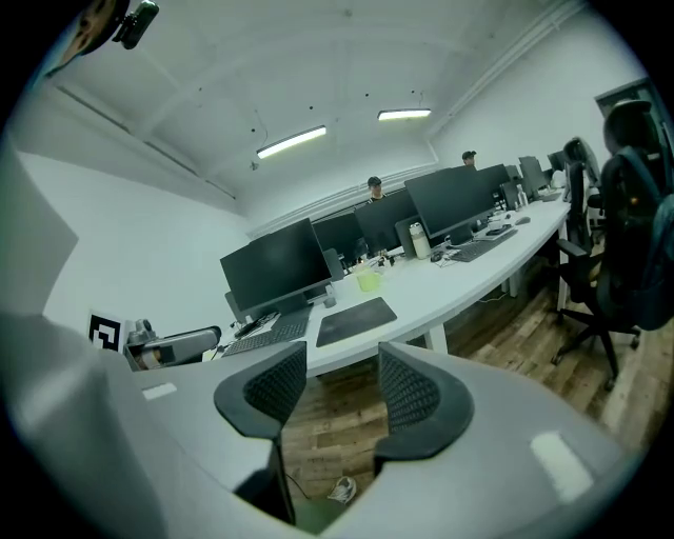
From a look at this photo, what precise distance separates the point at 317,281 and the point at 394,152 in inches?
170.27

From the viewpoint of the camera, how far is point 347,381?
3.664 feet

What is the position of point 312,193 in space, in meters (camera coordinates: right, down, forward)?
(-0.614, -1.743, 3.544)

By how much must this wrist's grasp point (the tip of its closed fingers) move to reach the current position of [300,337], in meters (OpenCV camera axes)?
(-0.127, 0.201, 0.425)

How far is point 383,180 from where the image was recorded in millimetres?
3518

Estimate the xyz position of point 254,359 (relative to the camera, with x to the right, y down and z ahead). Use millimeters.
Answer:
(-41, 46, 66)

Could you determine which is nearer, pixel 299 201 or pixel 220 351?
pixel 220 351

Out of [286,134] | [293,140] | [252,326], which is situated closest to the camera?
[252,326]

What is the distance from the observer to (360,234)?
129.4cm

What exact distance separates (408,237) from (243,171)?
3.926 metres

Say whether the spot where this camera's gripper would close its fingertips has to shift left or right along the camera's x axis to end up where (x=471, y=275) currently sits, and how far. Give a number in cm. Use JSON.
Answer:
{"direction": "right", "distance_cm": 46.3}

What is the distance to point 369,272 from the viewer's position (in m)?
0.747

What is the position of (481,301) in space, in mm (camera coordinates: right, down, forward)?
(1389, 340, 1209)

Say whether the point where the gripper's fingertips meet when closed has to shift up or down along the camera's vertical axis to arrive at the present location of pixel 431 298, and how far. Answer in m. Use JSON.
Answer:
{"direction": "down", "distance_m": 0.046}

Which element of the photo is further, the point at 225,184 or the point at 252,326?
the point at 225,184

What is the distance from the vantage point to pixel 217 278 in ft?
7.211

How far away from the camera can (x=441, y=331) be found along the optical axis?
0.414 m

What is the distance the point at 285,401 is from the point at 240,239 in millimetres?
3972

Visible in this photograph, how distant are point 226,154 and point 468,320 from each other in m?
4.438

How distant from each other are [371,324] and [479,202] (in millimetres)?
927

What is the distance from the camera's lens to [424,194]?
2.332 feet

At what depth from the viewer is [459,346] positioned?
0.934 meters

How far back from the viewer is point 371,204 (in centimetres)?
113.8

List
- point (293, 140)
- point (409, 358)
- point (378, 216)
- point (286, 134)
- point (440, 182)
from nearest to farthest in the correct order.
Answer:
point (409, 358)
point (440, 182)
point (378, 216)
point (293, 140)
point (286, 134)

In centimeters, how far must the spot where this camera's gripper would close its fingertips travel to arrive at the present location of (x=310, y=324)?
55.5

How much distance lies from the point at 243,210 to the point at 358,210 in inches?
145.36

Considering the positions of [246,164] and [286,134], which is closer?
[286,134]
